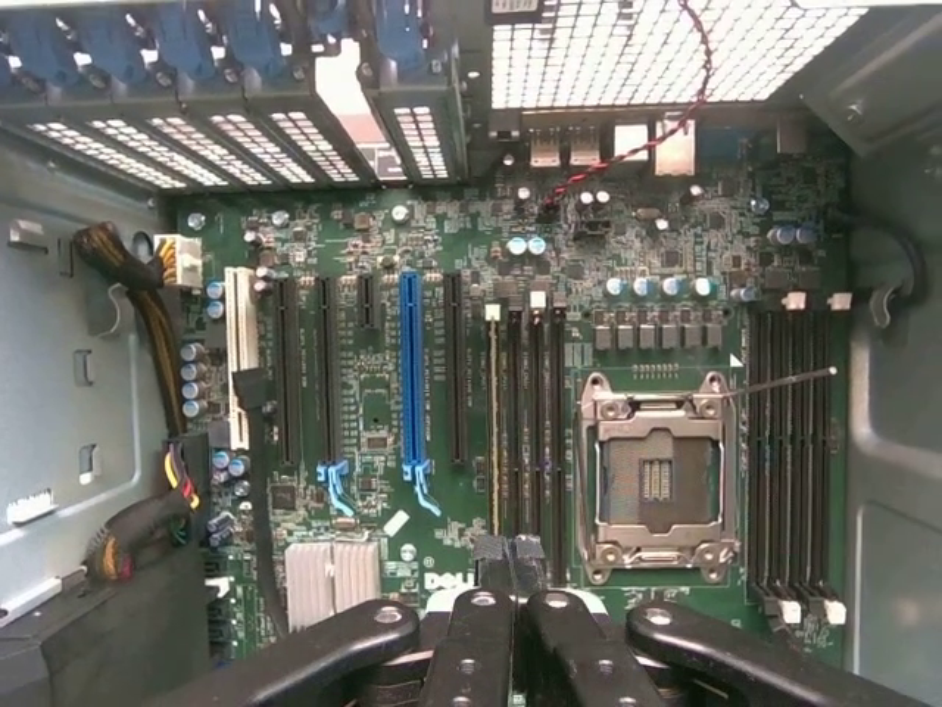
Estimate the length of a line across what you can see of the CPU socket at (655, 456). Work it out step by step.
Actual size ≈ 8.5 cm
Endpoints: (654, 394), (657, 568)
Size in pixels = √((657 − 654)² + (568 − 394)²) = 174 px
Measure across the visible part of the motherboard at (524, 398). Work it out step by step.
Actual size ≈ 31.8 cm
Endpoints: (188, 396), (844, 400)
Size in pixels = √((844 − 188)² + (400 − 396)²) = 656 px
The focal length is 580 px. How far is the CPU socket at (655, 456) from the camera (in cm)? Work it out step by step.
Distance = focal length × actual size ÷ size in pixels = 580 × 8.5 ÷ 174 = 28.3 cm
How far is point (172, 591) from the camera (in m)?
0.243
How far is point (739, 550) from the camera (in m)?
0.281
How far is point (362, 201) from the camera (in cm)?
28.3
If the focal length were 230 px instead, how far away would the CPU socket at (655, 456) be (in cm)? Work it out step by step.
Distance = focal length × actual size ÷ size in pixels = 230 × 8.5 ÷ 174 = 11.2 cm
